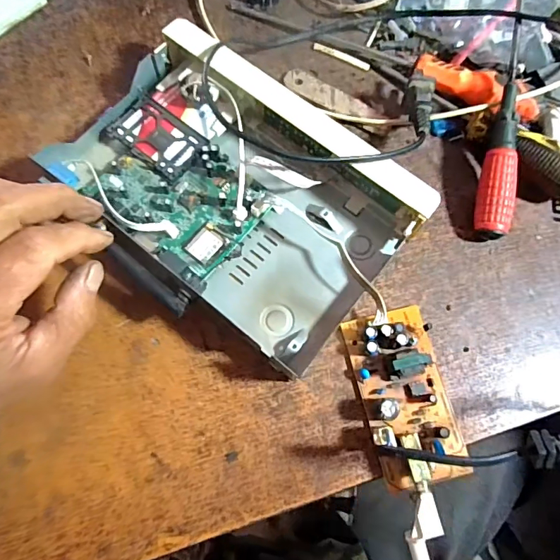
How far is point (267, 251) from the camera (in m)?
0.282
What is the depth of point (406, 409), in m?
0.262
